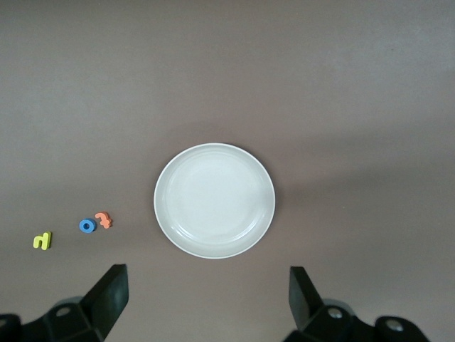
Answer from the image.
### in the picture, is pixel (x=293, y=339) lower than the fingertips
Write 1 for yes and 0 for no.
1

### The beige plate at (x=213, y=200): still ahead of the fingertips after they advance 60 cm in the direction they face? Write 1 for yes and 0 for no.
0

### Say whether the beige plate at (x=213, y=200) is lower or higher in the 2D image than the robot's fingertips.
higher

